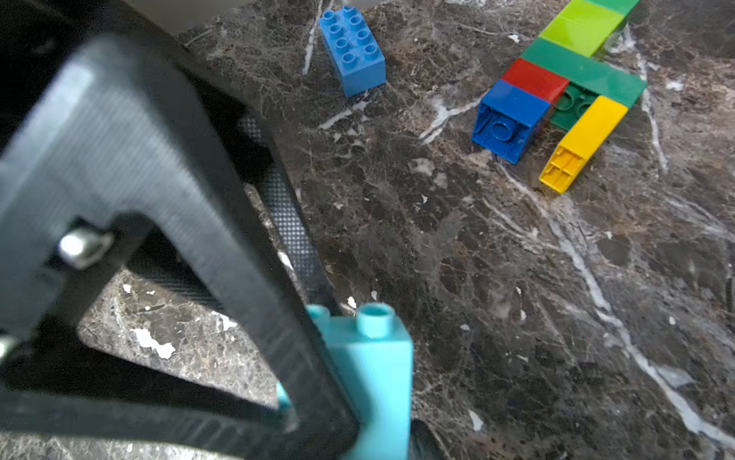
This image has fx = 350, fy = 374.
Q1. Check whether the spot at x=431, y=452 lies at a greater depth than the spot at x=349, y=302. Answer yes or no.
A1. No

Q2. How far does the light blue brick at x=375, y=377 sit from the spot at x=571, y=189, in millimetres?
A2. 185 millimeters

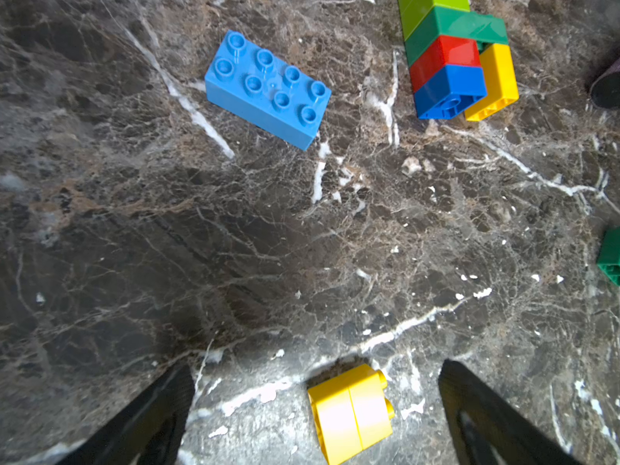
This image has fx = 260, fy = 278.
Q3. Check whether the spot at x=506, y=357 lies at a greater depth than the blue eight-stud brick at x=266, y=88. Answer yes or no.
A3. Yes

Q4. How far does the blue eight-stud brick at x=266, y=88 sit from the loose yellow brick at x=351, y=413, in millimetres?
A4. 169 millimeters

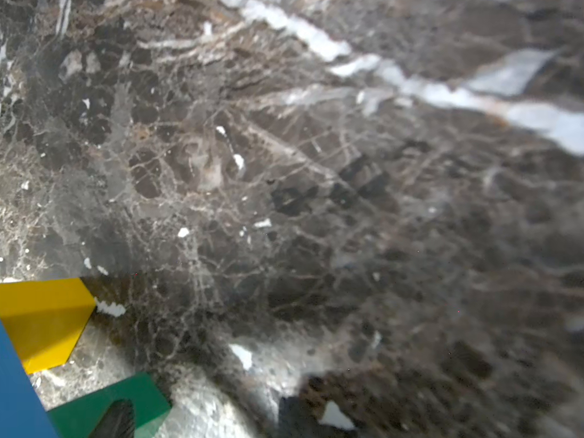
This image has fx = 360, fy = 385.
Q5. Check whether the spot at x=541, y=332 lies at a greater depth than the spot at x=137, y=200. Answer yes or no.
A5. No

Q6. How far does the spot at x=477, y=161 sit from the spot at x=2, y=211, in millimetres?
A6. 199 millimeters

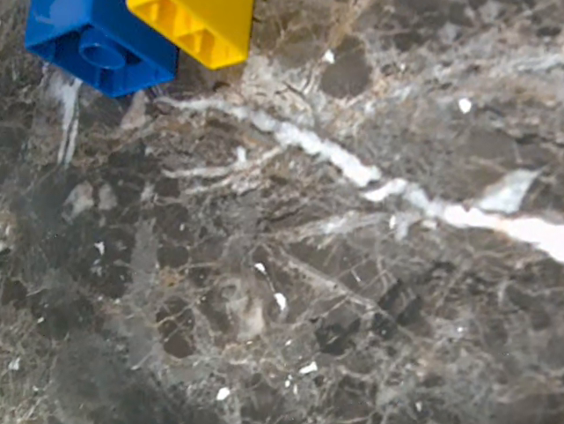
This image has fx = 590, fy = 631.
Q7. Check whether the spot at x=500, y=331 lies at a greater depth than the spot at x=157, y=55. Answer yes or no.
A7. No

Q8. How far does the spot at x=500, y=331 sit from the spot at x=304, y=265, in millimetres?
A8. 57 millimeters

